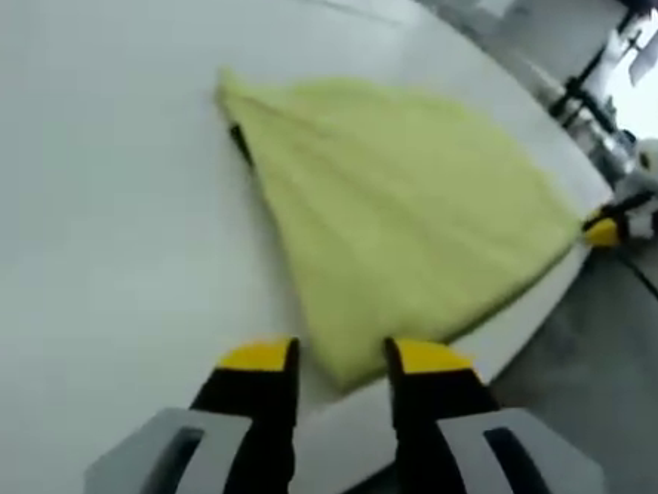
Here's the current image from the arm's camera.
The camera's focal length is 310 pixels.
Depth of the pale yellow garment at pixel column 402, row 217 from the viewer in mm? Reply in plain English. 186 mm.
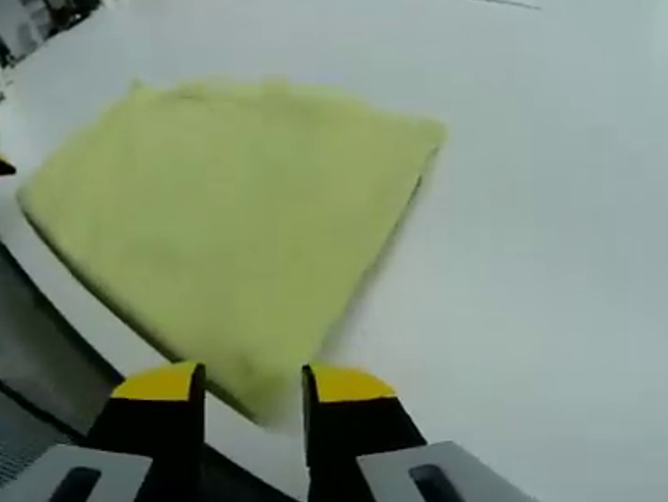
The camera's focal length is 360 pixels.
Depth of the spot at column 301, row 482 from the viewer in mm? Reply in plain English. 131 mm.
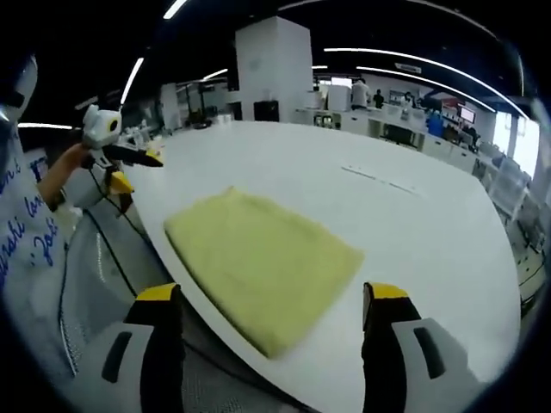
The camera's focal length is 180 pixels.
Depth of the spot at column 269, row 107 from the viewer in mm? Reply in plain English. 2584 mm.
